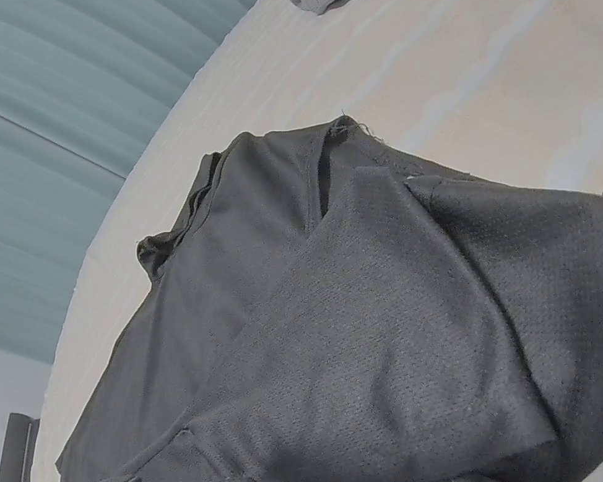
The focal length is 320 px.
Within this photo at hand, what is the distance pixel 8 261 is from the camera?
144.2 centimetres

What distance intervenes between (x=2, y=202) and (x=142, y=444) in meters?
1.84

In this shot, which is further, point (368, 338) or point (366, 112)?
point (366, 112)

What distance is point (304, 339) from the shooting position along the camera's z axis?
12.8cm

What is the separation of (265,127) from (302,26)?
21.0cm

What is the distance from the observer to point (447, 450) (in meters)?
0.07

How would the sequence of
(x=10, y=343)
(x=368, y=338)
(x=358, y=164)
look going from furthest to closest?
(x=10, y=343)
(x=358, y=164)
(x=368, y=338)

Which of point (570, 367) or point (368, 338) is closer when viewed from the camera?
point (570, 367)

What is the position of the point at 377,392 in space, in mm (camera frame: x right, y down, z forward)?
(25, 47, 93)

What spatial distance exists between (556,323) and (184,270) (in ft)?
0.86

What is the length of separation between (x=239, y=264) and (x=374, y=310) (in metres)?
0.12

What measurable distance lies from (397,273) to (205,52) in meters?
1.61

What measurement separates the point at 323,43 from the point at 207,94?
1.430ft

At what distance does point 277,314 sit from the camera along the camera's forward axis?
0.15m

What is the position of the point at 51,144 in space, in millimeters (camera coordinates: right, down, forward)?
(-1169, -525, 1293)

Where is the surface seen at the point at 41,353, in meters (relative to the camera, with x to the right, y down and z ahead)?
(-1.918, 0.731, 1.823)

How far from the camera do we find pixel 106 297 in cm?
53.5

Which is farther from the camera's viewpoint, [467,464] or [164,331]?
[164,331]

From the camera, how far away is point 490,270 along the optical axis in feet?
0.31

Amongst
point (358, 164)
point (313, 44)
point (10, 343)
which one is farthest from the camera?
point (10, 343)

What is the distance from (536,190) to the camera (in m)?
0.09

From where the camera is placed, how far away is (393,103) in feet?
0.63

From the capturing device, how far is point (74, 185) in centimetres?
142.6
